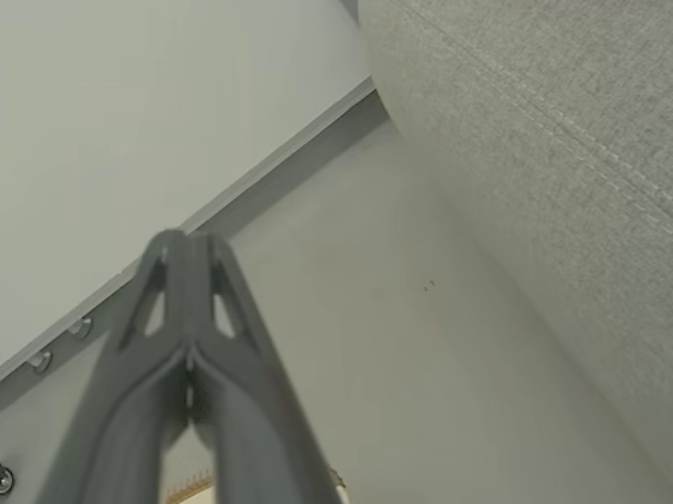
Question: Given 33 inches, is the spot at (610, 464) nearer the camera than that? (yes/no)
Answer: yes

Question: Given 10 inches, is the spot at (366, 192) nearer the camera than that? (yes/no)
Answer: no

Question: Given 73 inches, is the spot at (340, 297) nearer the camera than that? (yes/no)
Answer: yes

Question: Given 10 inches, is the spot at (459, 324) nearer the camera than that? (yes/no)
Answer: no

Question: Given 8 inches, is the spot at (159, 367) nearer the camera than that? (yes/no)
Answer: yes

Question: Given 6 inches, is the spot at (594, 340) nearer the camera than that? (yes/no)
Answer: no

